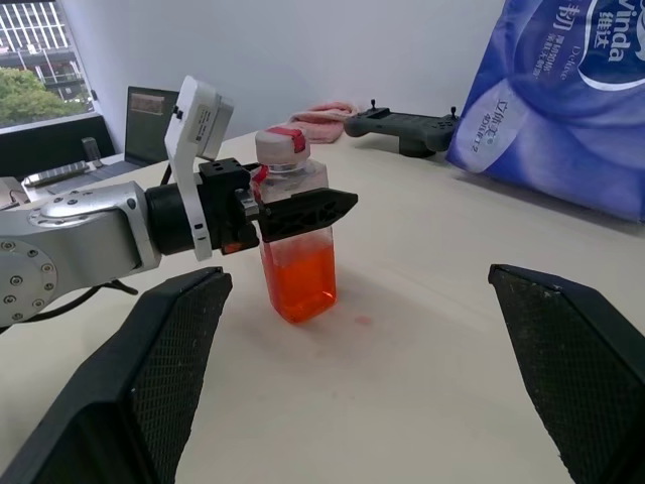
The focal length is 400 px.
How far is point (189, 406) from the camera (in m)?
0.08
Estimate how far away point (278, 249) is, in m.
0.30
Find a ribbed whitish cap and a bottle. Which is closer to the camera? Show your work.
Ribbed whitish cap: pixel (280, 145), depth ≈ 27.2 cm
Bottle: pixel (298, 262), depth ≈ 31.4 cm
Depths: 27.2 < 31.4
Answer: ribbed whitish cap
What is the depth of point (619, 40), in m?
0.41
